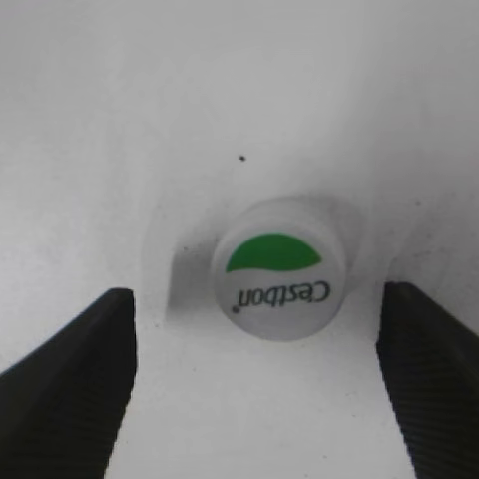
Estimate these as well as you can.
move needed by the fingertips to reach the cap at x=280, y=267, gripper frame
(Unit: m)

Right 0.004 metres, up 0.018 metres, back 0.004 metres

